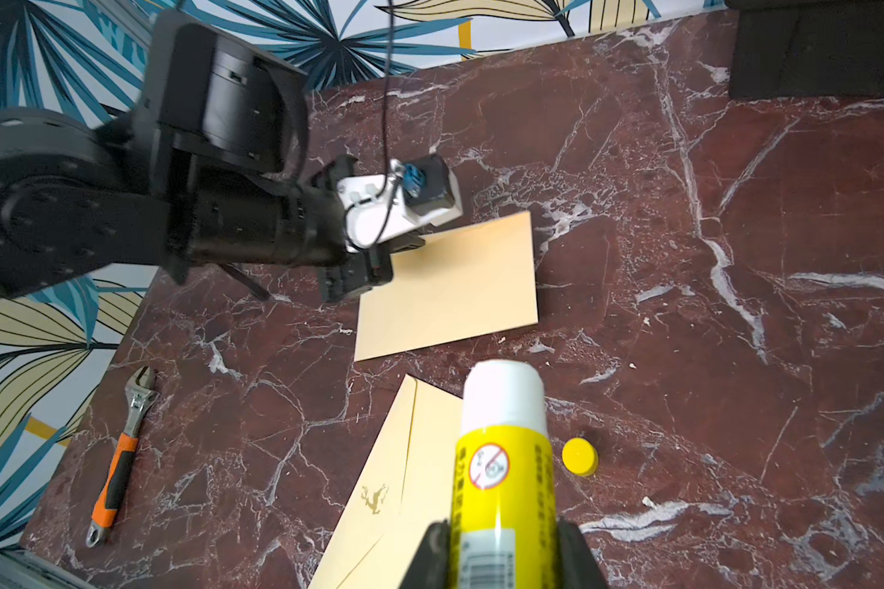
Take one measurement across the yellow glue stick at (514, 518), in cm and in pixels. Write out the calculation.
Physical span: about 2.3 cm
Opposite edges: (451, 518), (555, 518)
Span in the image = 555 - 451 = 104 px
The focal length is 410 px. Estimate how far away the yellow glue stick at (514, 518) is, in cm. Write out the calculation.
Depth = focal length * physical span / span in the image = 410 * 2.3 / 104 = 9.1 cm
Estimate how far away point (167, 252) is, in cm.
23.2
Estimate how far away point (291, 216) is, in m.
0.28
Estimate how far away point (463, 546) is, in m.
0.08
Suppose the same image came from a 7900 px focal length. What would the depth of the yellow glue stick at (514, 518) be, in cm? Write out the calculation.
Depth = focal length * physical span / span in the image = 7900 * 2.3 / 104 = 174.7 cm
